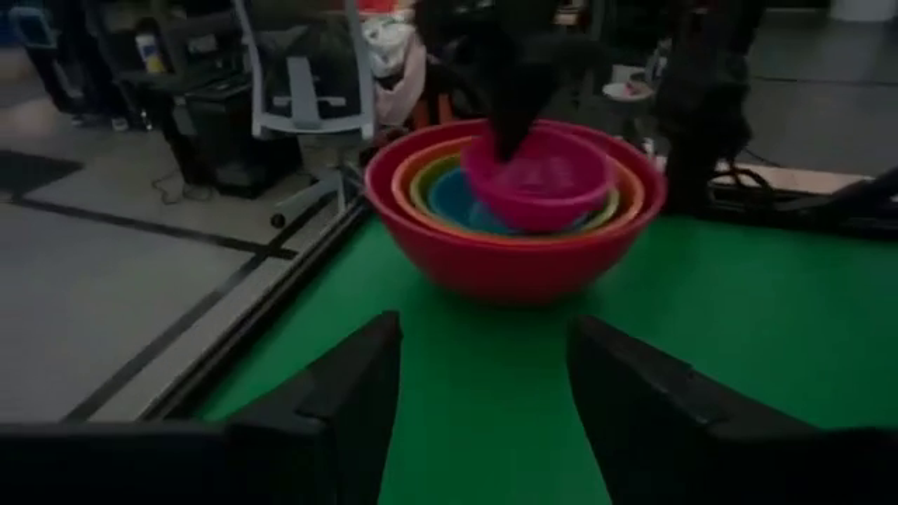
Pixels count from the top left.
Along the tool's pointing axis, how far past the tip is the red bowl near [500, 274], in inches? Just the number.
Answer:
8.6
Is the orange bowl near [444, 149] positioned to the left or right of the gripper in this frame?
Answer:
left
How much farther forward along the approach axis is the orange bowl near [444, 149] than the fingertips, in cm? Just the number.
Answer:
39.7
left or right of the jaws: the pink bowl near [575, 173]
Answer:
right
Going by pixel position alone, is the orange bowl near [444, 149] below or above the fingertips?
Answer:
above
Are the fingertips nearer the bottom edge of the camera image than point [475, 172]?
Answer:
yes
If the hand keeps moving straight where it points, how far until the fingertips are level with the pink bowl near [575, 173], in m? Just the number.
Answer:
0.328
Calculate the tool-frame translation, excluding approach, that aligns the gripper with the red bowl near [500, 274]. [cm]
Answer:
2.5 right; 7.3 down
